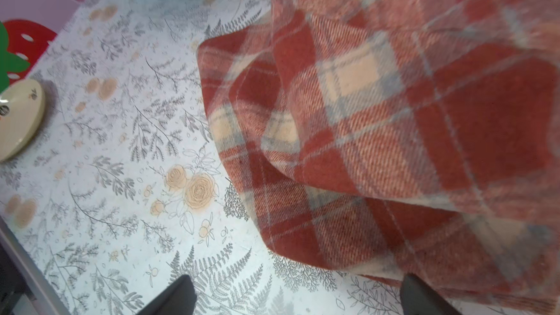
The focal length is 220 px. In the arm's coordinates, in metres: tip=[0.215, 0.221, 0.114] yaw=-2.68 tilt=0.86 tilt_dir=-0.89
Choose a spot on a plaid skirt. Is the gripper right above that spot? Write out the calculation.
Plaid skirt: at (409, 138)
Spot straight below the gripper: (325, 271)
Offset right in the picture ≈ 0.058 m
Offset up in the picture ≈ 0.062 m
Picture right, in the arm's axes = (cos(yaw), sin(yaw)) = (cos(-2.68), sin(-2.68)) = (-0.895, -0.445)
Picture up, in the arm's axes = (-sin(yaw), cos(yaw)) = (0.445, -0.895)
Move = offset right × picture right + offset up × picture up = 0.058 × (-0.895, -0.445) + 0.062 × (0.445, -0.895) = (-0.024, -0.081) m
Target = tip + move = (0.215, 0.221) + (-0.024, -0.081) = (0.191, 0.140) m
Length of the move = √((-0.024)² + (-0.081)²) = 0.084 m
Lined up (within 0.02 m)? 0.084 ≥ 0.02, so no
